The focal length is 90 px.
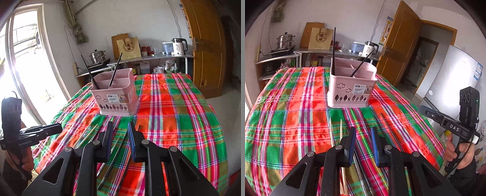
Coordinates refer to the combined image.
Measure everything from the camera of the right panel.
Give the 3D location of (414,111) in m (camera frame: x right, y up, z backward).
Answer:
(0.250, -0.028, -0.419)

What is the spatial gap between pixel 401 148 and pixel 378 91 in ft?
1.017

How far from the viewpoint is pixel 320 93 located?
32.1cm

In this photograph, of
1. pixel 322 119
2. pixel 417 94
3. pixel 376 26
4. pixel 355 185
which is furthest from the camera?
pixel 417 94

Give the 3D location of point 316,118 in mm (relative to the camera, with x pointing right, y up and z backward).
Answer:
(-135, -35, -236)

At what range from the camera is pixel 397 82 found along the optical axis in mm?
1986

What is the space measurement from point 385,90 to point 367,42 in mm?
1002

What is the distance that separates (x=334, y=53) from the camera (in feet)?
0.725

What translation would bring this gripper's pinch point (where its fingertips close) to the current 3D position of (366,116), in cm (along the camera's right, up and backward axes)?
(0.8, 0.0, -17.4)

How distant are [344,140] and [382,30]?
1.993 meters

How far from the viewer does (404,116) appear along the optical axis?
36.1 cm

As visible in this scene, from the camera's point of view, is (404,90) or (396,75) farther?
(404,90)

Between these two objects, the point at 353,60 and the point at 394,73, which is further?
the point at 394,73

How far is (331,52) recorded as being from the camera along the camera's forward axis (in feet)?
3.181

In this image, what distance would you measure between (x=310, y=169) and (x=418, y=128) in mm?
393

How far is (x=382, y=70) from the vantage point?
1.494 metres

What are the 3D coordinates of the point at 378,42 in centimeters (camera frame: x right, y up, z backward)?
(28.5, 125.5, -151.3)

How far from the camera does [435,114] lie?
6.02 inches

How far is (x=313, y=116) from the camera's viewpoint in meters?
0.233

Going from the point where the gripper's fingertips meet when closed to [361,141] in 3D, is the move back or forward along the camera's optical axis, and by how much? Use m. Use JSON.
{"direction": "forward", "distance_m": 0.096}

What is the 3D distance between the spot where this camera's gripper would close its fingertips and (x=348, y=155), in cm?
6.3

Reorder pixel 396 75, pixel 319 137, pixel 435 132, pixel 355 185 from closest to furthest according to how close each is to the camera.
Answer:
pixel 355 185, pixel 319 137, pixel 435 132, pixel 396 75

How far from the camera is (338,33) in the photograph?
1.129m

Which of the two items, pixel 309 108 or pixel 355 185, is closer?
pixel 355 185

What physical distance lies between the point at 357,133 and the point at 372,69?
0.730 ft

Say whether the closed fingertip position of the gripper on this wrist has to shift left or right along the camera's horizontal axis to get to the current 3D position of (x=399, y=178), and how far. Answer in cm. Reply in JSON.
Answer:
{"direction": "right", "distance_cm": 2.3}

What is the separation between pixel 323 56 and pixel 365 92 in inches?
51.95
